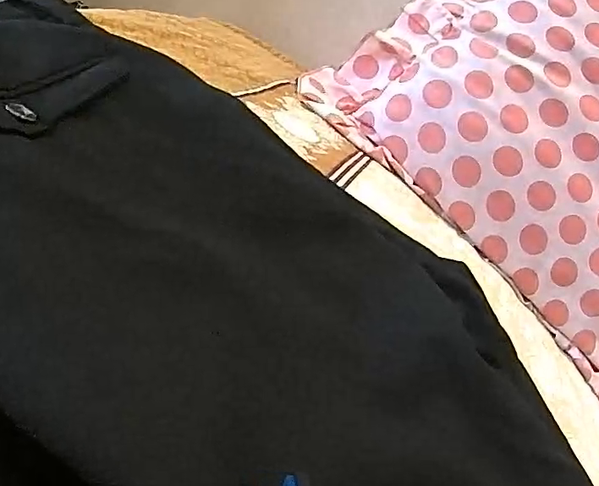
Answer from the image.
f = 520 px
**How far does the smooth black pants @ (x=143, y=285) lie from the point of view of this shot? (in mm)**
around 136mm

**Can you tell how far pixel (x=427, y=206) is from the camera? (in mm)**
around 490mm

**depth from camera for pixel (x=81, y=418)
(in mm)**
around 95mm

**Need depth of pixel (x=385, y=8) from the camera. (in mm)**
around 589mm

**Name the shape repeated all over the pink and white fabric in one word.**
Circles

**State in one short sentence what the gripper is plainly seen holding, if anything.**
The gripper is not plainly seen holding anything.

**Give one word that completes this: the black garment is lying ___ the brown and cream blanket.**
On

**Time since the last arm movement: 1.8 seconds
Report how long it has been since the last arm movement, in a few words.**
1.8 seconds

